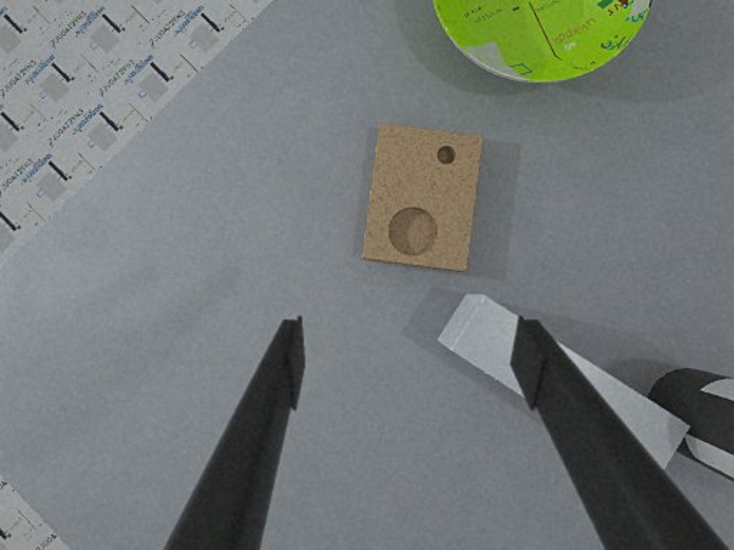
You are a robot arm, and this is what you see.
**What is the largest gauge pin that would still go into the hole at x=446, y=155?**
1.5 centimeters

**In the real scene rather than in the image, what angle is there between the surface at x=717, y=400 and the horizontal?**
90 degrees

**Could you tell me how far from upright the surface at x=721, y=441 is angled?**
0 degrees

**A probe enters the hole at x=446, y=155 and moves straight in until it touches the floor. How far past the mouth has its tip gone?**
1.1 centimeters

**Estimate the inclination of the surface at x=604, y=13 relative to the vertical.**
47 degrees

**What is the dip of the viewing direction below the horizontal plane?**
88 degrees

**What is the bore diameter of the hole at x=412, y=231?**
3.8 centimeters

